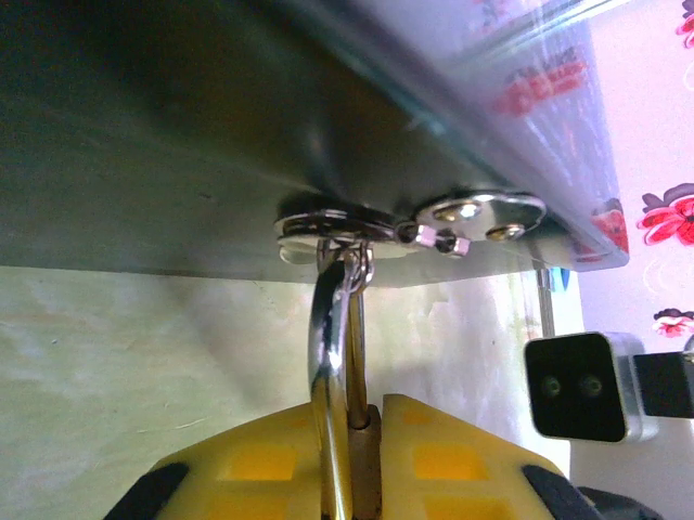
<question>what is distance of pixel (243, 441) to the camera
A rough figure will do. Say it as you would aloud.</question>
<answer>seventy-one millimetres</answer>
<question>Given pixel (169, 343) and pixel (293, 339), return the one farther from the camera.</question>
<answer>pixel (293, 339)</answer>
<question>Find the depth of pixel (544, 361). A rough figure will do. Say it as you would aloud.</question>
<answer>one hundred eighty-four millimetres</answer>
